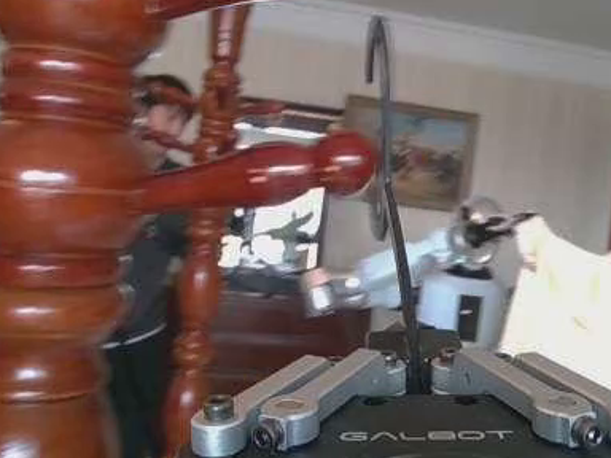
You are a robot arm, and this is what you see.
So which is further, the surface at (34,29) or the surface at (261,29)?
The surface at (261,29) sits farther back.
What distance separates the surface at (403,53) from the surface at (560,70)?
~1.01 meters
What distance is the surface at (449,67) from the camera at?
I'd estimate 3.66 meters.
